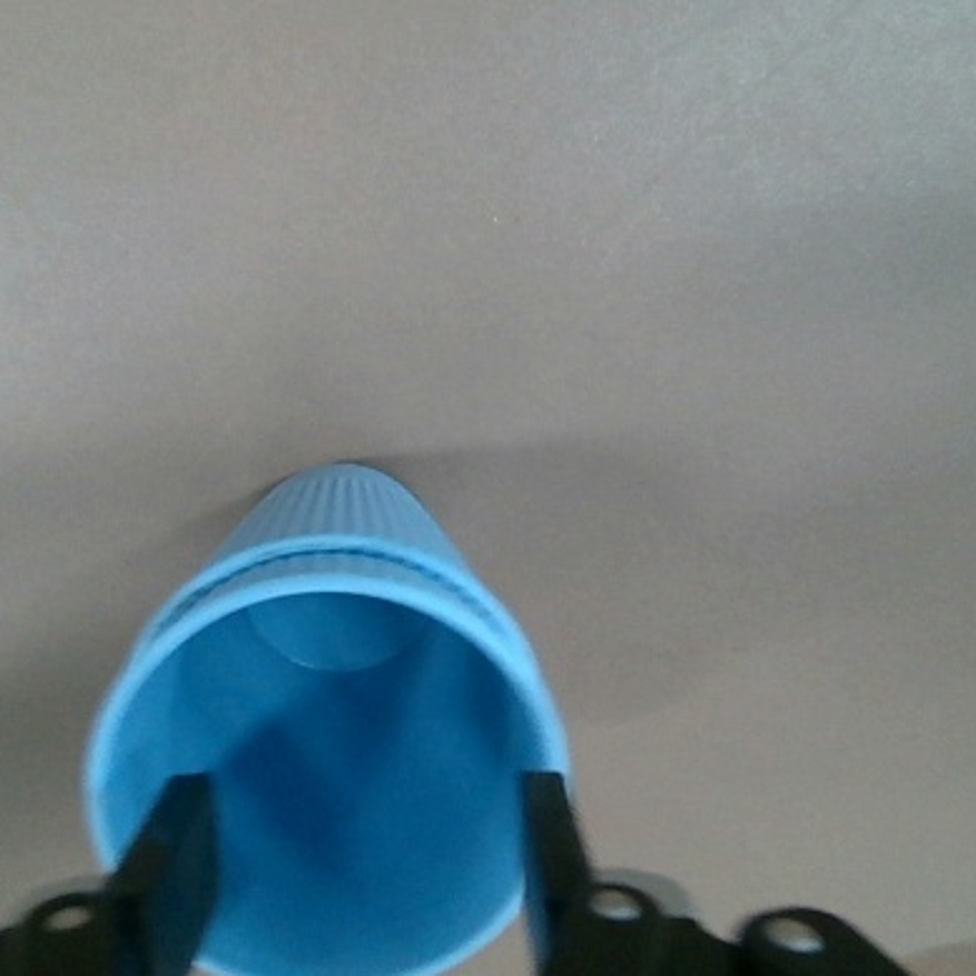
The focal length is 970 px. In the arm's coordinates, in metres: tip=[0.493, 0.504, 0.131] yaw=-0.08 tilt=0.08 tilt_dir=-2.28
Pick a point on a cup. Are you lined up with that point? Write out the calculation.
Cup: pixel (360, 701)
Where the gripper would land: (407, 603)
Error right in the picture ≈ -0.011 m
Error up in the picture ≈ -0.020 m
Picture right, in the arm's axes = (cos(yaw), sin(yaw)) = (cos(-0.08), sin(-0.08)) = (0.997, -0.080)
Picture up, in the arm's axes = (-sin(yaw), cos(yaw)) = (0.080, 0.997)
Move = error right × picture right + error up × picture up = -0.011 × (0.997, -0.080) + (-0.020) × (0.080, 0.997) = (-0.013, -0.019) m
Target = tip + move = (0.493, 0.504) + (-0.013, -0.019) = (0.480, 0.485) m
Length of the move = √((-0.013)² + (-0.019)²) = 0.023 m
Lined up (within 0.02 m)? 0.023 ≥ 0.02, so no
